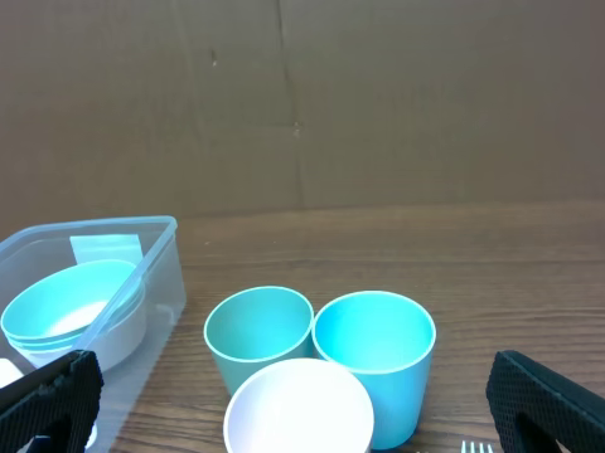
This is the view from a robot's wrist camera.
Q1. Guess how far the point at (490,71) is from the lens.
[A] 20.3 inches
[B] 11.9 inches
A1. [A]

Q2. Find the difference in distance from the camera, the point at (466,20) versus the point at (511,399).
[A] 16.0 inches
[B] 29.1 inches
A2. [A]

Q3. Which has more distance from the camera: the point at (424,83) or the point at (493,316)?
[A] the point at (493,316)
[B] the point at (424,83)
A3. [B]

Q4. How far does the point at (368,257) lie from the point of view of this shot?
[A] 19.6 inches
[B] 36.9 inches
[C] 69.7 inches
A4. [A]

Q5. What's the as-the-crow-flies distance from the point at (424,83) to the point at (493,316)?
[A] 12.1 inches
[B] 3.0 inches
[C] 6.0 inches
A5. [A]

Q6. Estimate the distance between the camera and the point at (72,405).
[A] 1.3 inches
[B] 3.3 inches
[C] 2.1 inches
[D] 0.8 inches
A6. [B]

